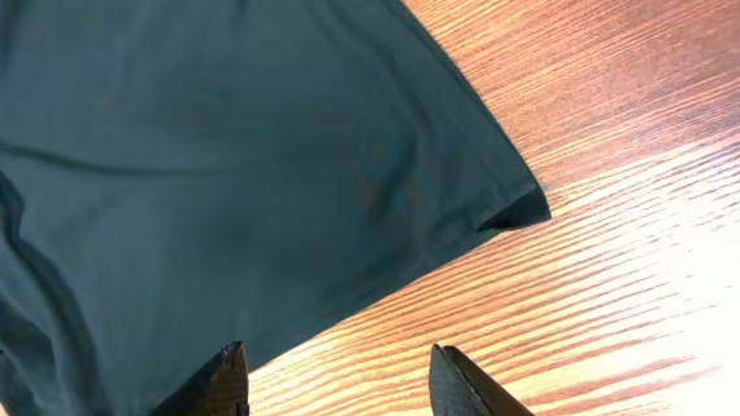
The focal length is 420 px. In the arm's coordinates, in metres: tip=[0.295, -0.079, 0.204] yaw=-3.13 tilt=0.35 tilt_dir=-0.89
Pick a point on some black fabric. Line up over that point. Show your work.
Black fabric: at (227, 153)
Where the gripper would land: (417, 213)
Error right in the picture ≈ -0.151 m
Error up in the picture ≈ 0.042 m
Picture right, in the arm's axes = (cos(yaw), sin(yaw)) = (cos(-3.13), sin(-3.13)) = (-1.000, -0.012)
Picture up, in the arm's axes = (-sin(yaw), cos(yaw)) = (0.012, -1.000)
Move = error right × picture right + error up × picture up = -0.151 × (-1.000, -0.012) + 0.042 × (0.012, -1.000) = (0.152, -0.040) m
Goal = tip + move = (0.295, -0.079) + (0.152, -0.040) = (0.447, -0.119) m
Length of the move = √(0.152² + (-0.040)²) = 0.157 m
Already lined up (within 0.02 m)? 0.157 ≥ 0.02, so no
